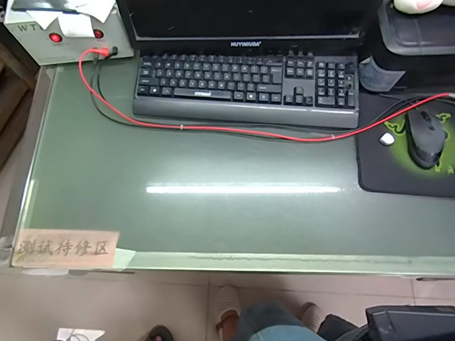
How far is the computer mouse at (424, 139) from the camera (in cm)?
55.2
